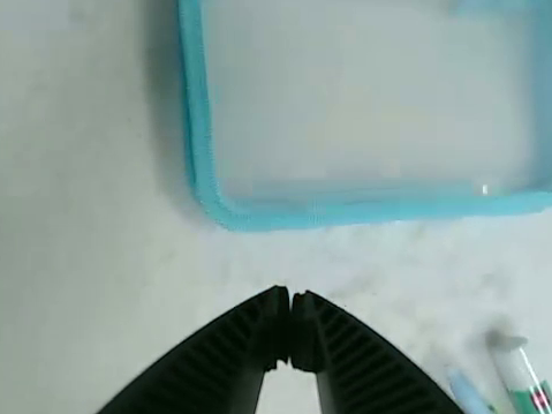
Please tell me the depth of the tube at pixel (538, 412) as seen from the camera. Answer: 10.0 inches
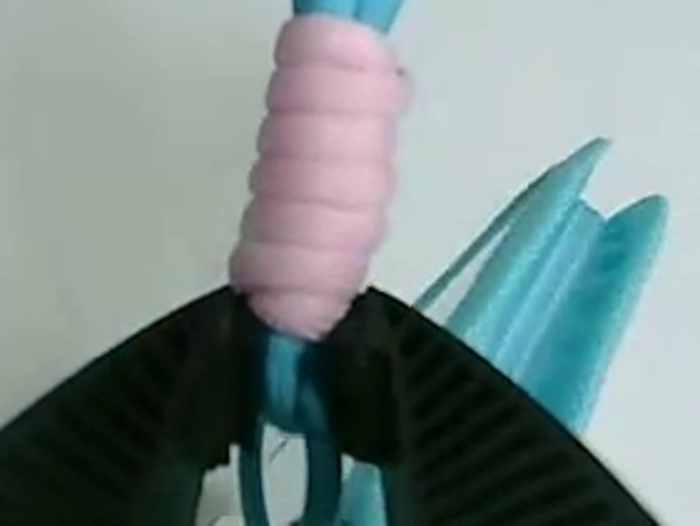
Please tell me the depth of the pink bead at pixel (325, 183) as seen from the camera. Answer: 5.1 inches
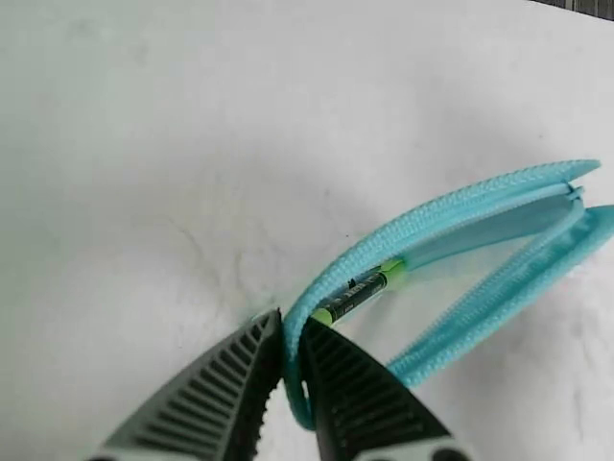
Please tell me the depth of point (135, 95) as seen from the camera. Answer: 13.5 inches
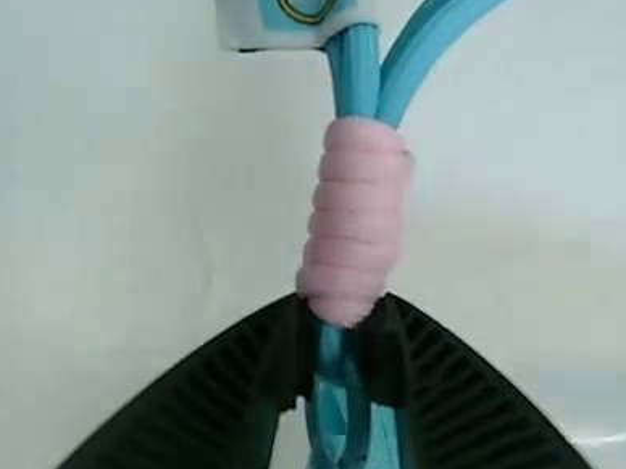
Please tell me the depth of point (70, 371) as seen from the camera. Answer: 11.5 inches
